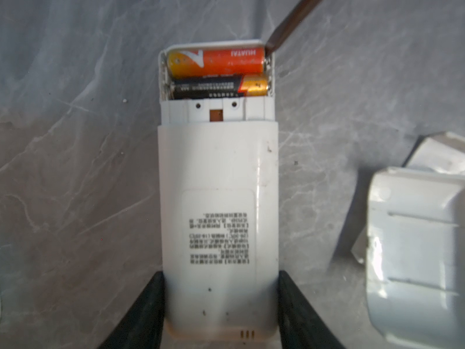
Range to the black-and-orange battery near (248, 85)? Tell me briefly.
Answer:
About 3.4 inches from the camera.
longest dimension the orange-red battery near (190, 63)
Tell me briefly.
Answer:
That's around 1.7 inches.
Where along the depth axis is the orange-red battery near (190, 63), counting from the camera? Tell me briefly.
Answer:
Close to 3.4 inches.
What's the distance between the orange-red battery near (190, 63) and the black-and-orange battery near (248, 85)? Tell me briefly.
Answer:
Straight line: 1.1 inches.
